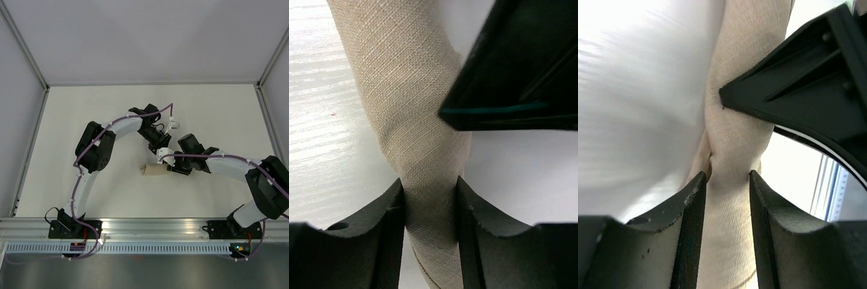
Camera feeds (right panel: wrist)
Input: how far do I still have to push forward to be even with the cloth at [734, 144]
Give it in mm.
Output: 13
